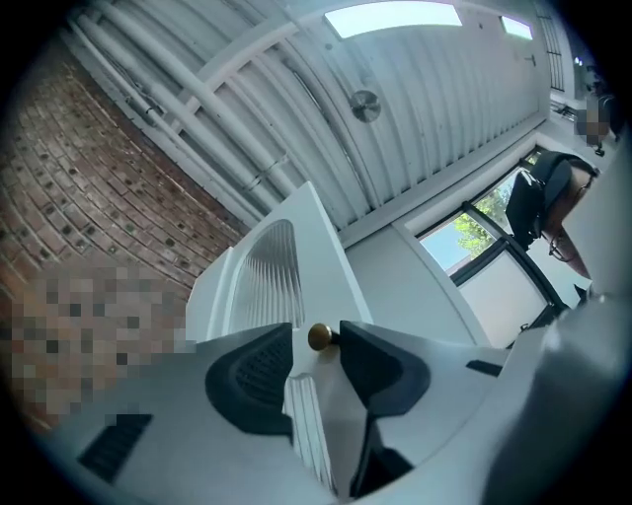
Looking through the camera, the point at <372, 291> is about 1.4 m away.
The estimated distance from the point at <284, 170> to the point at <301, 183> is 0.2 m.
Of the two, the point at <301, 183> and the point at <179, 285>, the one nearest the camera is the point at <179, 285>.
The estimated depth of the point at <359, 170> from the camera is 1.4 m.
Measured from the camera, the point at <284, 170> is 1.3 m away.
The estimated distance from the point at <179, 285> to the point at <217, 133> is 1.0 m.
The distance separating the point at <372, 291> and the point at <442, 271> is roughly 0.7 m.
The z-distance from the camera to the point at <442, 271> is 1.1 m.
